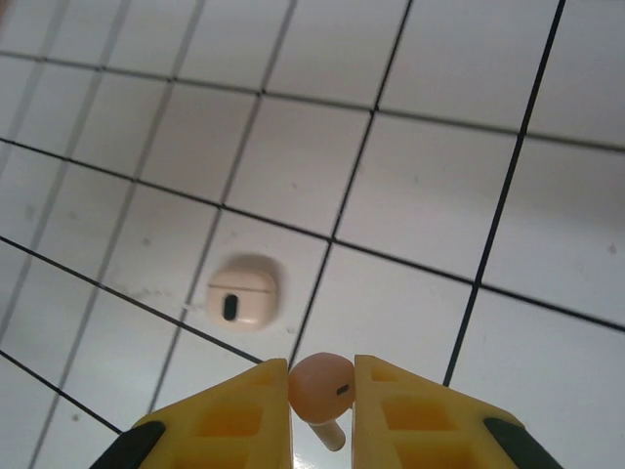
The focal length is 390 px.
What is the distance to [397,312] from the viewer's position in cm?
25.1

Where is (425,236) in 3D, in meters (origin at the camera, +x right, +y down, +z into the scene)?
(0.074, -0.001, 0.254)

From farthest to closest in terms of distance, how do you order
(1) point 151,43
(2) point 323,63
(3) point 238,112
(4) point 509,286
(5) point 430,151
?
(1) point 151,43 → (3) point 238,112 → (2) point 323,63 → (5) point 430,151 → (4) point 509,286

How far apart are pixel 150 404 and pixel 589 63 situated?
39.1 centimetres

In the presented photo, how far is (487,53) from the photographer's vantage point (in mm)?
260

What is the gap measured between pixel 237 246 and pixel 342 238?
0.085 metres

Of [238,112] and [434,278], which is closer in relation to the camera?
[434,278]

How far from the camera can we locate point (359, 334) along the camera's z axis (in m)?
0.257

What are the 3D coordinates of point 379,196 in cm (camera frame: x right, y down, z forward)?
(4.7, -2.9, 26.9)

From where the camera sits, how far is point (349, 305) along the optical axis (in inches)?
10.38

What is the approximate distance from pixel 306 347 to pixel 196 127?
0.210m

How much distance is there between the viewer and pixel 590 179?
22.6 cm

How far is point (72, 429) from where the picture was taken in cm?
32.8

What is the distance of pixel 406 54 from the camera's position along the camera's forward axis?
281 mm

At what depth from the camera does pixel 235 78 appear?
0.332 meters

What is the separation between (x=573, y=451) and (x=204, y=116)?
349 mm

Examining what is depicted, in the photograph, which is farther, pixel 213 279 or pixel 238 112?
pixel 238 112
